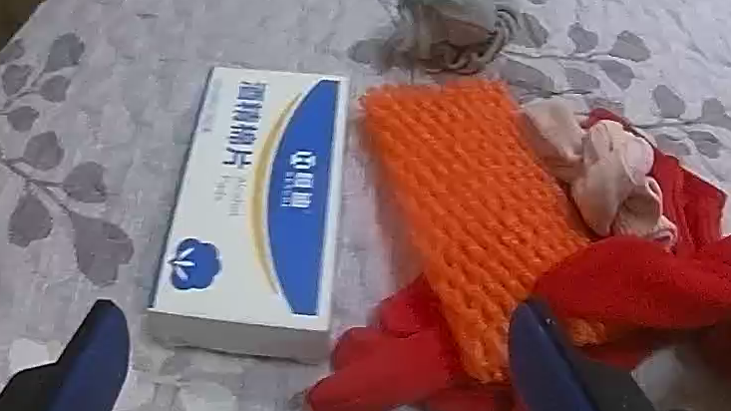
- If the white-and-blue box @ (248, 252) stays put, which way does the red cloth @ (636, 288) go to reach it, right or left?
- left
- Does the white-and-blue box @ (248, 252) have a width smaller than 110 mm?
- yep
